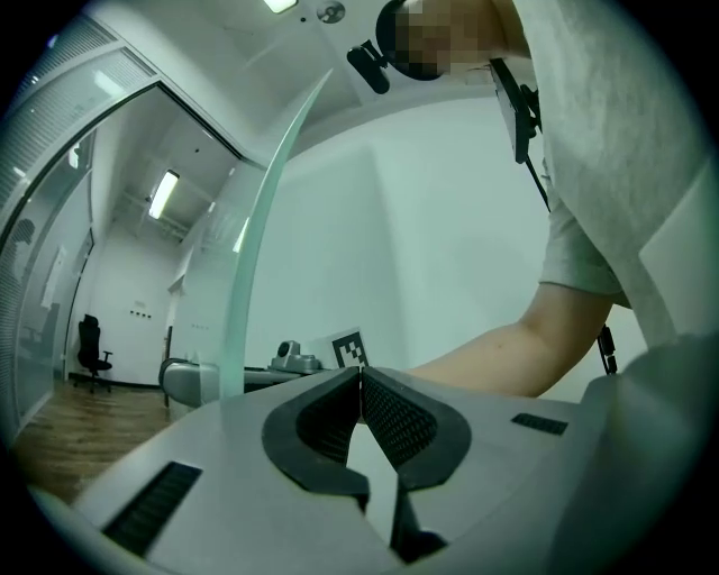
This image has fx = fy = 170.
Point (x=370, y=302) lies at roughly 21 inches from the camera.
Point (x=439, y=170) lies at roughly 23 inches from the camera.
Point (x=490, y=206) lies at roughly 19 inches from the camera.
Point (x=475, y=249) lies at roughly 18 inches from the camera.
